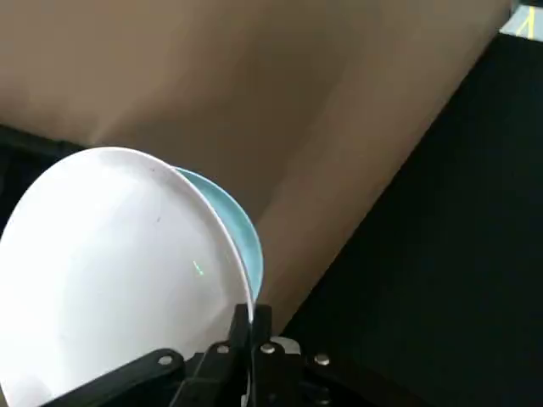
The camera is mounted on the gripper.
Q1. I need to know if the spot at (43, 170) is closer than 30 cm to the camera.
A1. yes

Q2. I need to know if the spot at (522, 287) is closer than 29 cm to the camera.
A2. no

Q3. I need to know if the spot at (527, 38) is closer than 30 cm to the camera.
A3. no

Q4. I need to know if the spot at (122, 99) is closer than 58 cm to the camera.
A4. yes

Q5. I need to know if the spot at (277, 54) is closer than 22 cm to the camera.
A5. no

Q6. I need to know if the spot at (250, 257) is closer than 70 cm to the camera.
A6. yes

